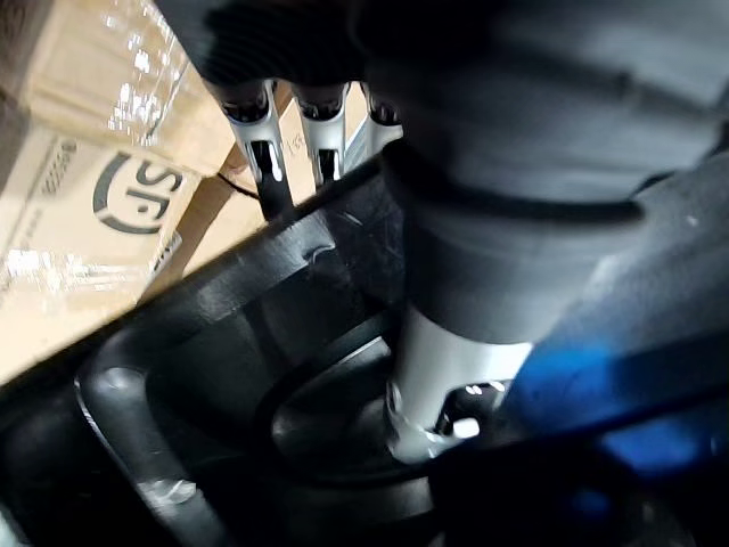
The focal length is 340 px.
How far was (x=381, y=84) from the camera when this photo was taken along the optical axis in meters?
0.063

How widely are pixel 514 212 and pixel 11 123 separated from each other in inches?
11.65

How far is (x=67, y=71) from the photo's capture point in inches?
7.63

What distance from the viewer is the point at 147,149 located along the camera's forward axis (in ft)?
0.878

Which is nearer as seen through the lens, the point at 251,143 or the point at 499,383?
the point at 499,383

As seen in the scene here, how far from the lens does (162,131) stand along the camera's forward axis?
267 mm

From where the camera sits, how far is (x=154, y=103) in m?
0.247

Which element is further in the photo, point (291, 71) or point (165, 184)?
point (165, 184)

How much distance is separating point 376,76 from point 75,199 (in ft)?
0.942

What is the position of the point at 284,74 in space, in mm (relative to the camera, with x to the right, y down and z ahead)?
(-26, -60, 100)

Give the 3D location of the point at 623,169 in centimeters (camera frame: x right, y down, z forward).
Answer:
(3.9, -1.8, 5.4)

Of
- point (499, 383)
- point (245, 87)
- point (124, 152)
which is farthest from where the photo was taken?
point (124, 152)

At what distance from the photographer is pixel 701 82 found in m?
0.049

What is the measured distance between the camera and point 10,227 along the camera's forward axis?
0.227 m

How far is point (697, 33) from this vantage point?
0.158 feet

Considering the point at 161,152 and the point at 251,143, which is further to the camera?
the point at 161,152

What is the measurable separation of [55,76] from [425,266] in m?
0.251

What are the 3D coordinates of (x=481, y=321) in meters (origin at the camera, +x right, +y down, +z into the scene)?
(0.022, 0.008, 0.072)

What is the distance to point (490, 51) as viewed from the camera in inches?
1.75

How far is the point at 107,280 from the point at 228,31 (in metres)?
0.316

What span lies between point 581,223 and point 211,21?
0.097m

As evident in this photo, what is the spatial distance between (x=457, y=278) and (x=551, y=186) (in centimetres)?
2.3

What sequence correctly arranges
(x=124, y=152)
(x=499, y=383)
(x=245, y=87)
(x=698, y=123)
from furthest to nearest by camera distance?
(x=124, y=152) → (x=245, y=87) → (x=499, y=383) → (x=698, y=123)
